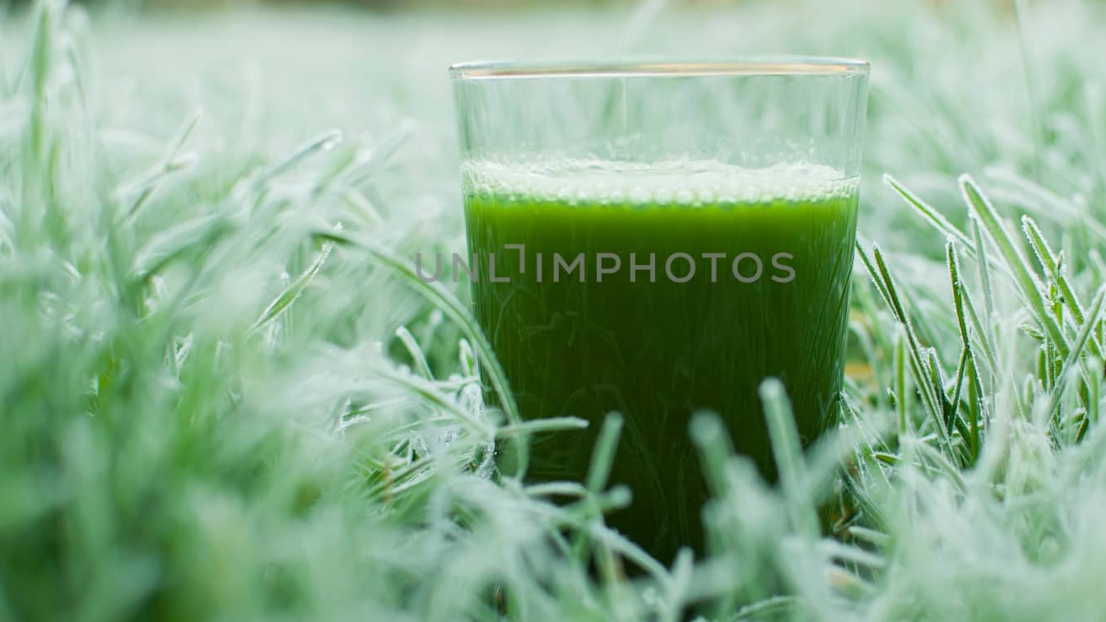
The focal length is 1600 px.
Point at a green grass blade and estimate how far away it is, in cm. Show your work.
Position in the image: (1012, 261)
Edge pixels: (964, 176), (1066, 353)
Apparent size = √((1066 - 964)² + (353 - 176)²) = 204 px
True size ≈ 4.0 cm
Depth = focal length · true size / apparent size = 1600 · 4.0 / 204 = 31.4 cm
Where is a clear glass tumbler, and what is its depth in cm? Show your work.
Position in the image: (661, 254)
Edge pixels: (661, 64), (661, 559)
Apparent size = 559 - 64 = 495 px
True size ≈ 9.3 cm
Depth = focal length · true size / apparent size = 1600 · 9.3 / 495 = 30.1 cm
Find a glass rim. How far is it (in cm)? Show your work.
Position in the image: (665, 67)
Edge pixels: (448, 71), (870, 67)
Apparent size = √((870 - 448)² + (71 - 67)²) = 422 px
True size ≈ 7.9 cm
Depth = focal length · true size / apparent size = 1600 · 7.9 / 422 = 30.0 cm
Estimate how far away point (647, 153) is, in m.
0.307
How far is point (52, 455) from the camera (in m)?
0.243
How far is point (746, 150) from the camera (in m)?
0.306
